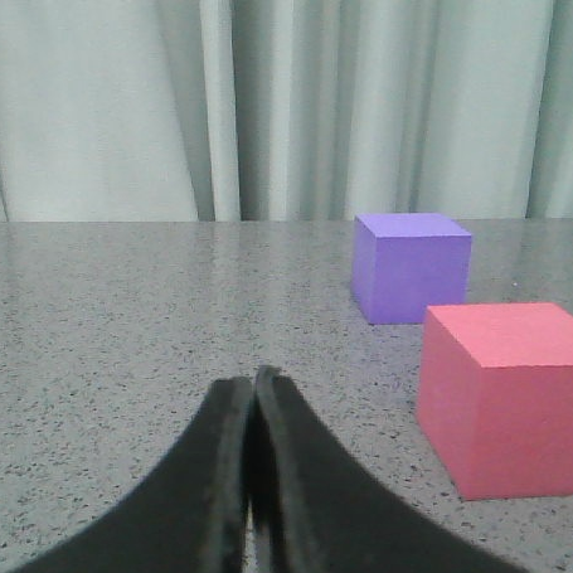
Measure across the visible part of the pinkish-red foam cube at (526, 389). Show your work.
True span ≈ 8.1 cm
Endpoints: (524, 304), (529, 495)
Span in pixels = √((529 - 524)² + (495 - 304)²) = 191 px
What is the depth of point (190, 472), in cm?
8.0
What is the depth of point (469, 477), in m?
0.243
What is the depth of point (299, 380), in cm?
33.4
